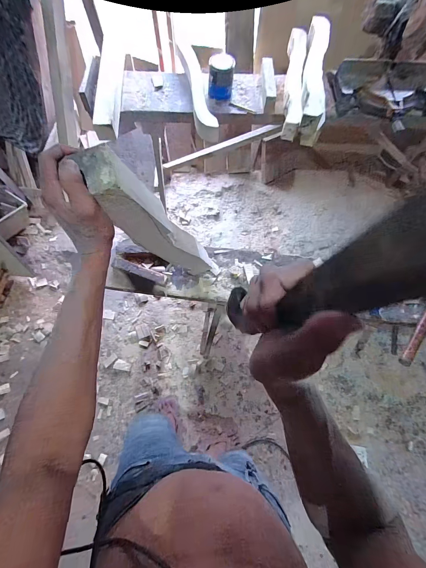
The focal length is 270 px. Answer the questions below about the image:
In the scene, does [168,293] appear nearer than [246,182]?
Yes

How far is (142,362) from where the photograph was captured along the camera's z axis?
1484 millimetres

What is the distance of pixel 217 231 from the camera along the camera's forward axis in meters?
1.81

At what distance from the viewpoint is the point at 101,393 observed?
1.42 metres

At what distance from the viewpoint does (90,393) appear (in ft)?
1.20

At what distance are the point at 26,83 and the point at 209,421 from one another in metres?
2.21

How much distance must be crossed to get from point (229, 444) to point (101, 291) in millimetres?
1250

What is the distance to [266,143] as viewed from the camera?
1795mm

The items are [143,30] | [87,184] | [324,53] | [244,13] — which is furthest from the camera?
[143,30]

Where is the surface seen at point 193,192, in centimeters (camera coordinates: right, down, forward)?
(-14.1, -65.6, 190.0)

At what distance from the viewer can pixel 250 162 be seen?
191.2cm

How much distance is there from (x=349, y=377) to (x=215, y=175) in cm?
157.6

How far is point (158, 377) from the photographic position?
1.47 m

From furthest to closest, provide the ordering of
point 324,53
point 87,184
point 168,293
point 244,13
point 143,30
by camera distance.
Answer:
point 143,30 > point 244,13 > point 324,53 > point 168,293 > point 87,184

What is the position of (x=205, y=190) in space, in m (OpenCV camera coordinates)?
(-0.051, -0.672, 1.910)

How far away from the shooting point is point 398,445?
4.500ft

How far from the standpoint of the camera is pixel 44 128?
173.2 cm

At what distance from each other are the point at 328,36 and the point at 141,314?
1.58 metres

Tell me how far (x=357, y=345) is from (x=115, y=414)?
1396 millimetres

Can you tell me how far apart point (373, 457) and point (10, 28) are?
9.683ft

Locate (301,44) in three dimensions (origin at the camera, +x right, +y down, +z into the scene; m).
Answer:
(0.401, -1.081, 1.200)

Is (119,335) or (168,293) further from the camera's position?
(119,335)

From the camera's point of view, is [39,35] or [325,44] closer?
[325,44]
